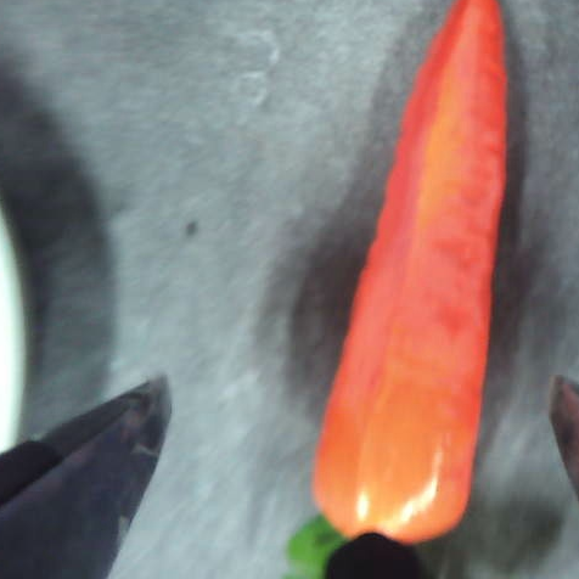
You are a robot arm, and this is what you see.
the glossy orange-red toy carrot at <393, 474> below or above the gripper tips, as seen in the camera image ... below
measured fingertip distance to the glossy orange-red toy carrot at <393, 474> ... 21 mm
